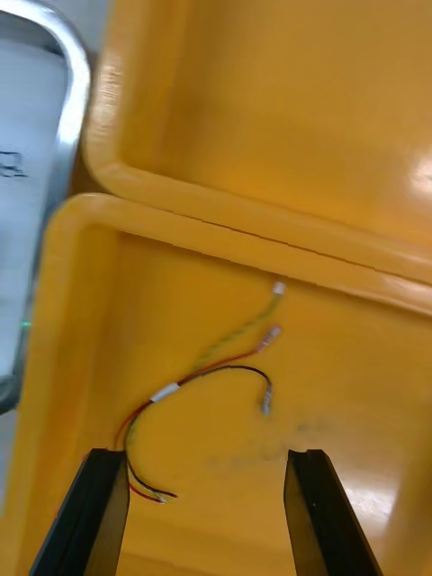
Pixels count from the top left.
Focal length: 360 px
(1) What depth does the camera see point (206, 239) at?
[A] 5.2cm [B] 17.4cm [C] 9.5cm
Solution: [B] 17.4cm
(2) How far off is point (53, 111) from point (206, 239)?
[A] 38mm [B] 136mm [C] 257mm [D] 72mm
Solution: [B] 136mm
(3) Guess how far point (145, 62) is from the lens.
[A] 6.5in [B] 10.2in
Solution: [A] 6.5in
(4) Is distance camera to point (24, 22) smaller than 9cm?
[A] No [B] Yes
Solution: [A] No
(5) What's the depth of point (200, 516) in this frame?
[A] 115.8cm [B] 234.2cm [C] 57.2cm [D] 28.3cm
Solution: [D] 28.3cm
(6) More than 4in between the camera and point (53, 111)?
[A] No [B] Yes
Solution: [B] Yes
